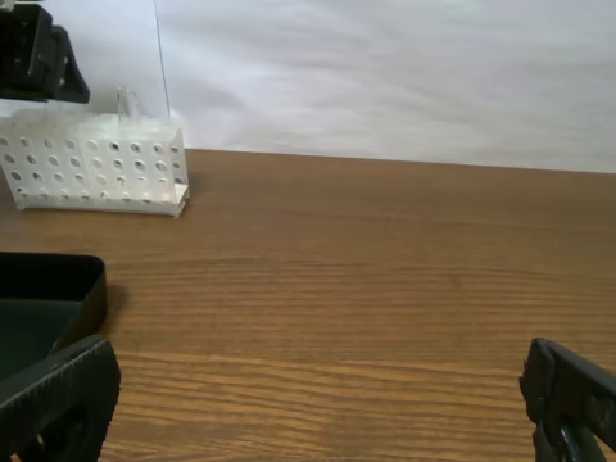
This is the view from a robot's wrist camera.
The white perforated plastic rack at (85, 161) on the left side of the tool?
yes
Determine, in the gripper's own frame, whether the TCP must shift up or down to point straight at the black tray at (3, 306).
Go down.
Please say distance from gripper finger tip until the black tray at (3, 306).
Looks like 34.6cm.
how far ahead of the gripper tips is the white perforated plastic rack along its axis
I'd say 33.9cm.
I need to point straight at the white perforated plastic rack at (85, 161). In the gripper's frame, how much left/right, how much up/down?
You'd move 24.8cm to the left and 6.4cm down.
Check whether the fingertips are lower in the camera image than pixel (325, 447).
No.
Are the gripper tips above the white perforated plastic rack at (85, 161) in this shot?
No.
